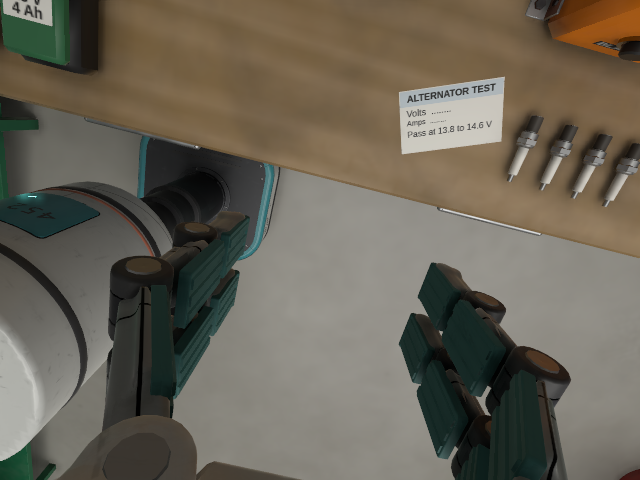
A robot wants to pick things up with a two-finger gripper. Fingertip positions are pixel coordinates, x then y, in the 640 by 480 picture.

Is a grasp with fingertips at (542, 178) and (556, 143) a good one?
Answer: No

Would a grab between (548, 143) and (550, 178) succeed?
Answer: No

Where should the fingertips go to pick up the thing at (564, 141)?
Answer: [[536, 157], [571, 155]]

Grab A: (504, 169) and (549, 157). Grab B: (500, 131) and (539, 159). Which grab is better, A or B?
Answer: B

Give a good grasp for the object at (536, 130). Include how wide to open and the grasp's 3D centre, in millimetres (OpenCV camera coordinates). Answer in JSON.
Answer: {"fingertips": [[504, 143], [532, 153]], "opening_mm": 39, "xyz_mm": [255, -117, 426]}

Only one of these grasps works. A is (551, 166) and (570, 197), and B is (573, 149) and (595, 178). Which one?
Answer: B

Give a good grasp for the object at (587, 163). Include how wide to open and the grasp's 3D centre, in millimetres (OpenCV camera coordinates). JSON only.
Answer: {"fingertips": [[569, 161], [596, 171]], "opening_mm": 39, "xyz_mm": [341, -95, 430]}

